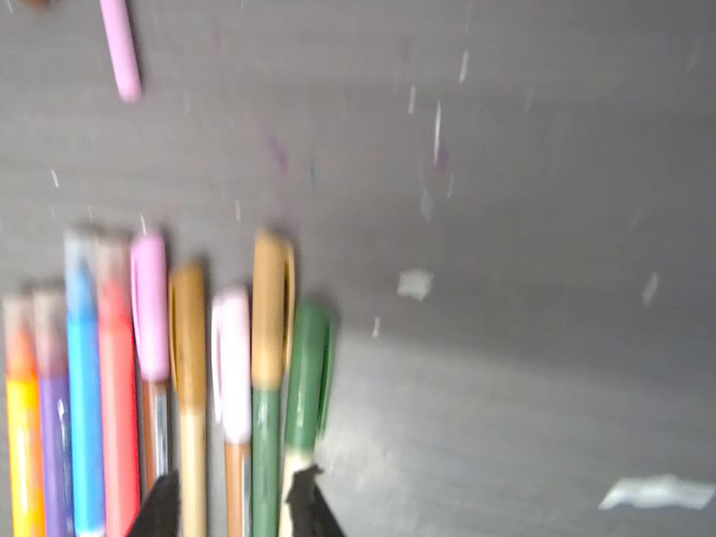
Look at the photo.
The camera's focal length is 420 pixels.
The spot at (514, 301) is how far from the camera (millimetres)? 189 millimetres
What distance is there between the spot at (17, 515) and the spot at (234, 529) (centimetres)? 10.5 centimetres
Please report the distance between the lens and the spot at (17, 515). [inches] 6.6 inches
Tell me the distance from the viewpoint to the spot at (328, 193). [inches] 7.1 inches
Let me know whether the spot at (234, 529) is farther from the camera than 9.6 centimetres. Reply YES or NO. YES
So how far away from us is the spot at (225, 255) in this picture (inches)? 7.1 inches
